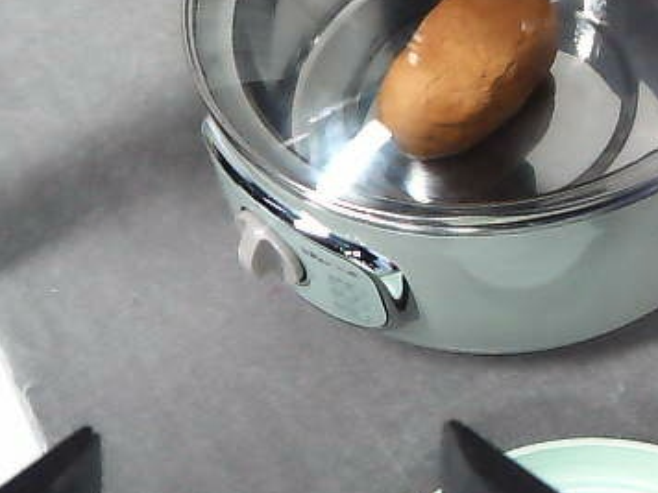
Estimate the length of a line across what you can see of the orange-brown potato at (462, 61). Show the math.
Physical size ~ 5.9 cm
Endpoints: (421, 20), (515, 114)
Apparent size = sqrt((515 - 421)**2 + (114 - 20)**2) = 133 px
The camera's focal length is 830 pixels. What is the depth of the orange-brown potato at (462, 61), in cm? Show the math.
Depth = focal length * physical size / apparent size = 830 * 5.9 / 133 = 36.8 cm
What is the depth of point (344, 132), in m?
0.42
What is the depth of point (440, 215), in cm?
28.4
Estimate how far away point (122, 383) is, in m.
0.44
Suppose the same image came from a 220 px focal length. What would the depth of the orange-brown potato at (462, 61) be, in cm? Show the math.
Depth = focal length * physical size / apparent size = 220 * 5.9 / 133 = 9.8 cm
